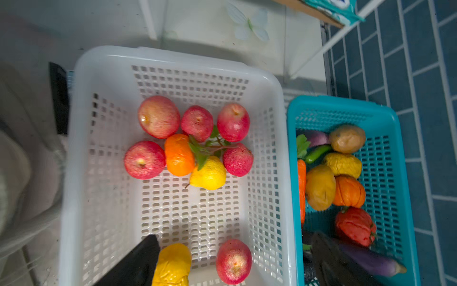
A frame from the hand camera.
If you stood behind the camera looking the way it points, which hand would be on the side of the eggplant: left or right?
=> right
Which direction, right or left, would the lemon need to go to end up on the other side of the eggplant as seen by the camera?
=> right
If the items were numbered upward starting from the bottom of the picture, which of the lemon or the lone apple gets the larger number?
=> the lemon
Which of the eggplant or the lemon leaves more empty space between itself and the bottom of the image?
=> the lemon
